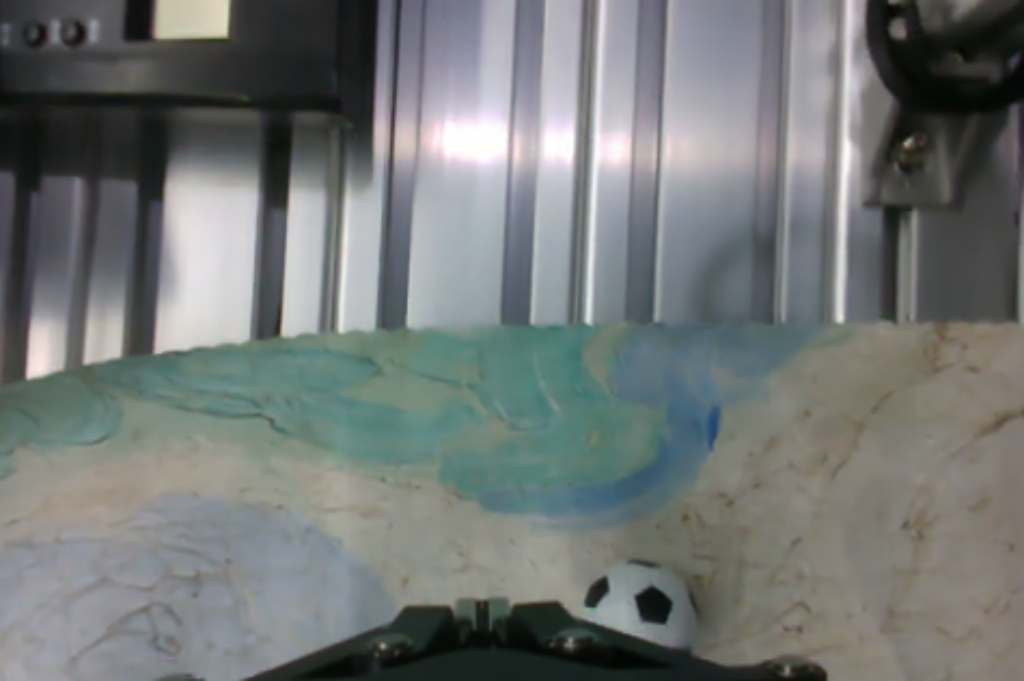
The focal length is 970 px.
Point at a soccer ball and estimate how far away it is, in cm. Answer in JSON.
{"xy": [639, 602], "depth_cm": 27.0}
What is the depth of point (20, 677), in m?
0.298
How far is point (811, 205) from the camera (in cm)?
30.9
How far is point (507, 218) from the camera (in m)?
0.309
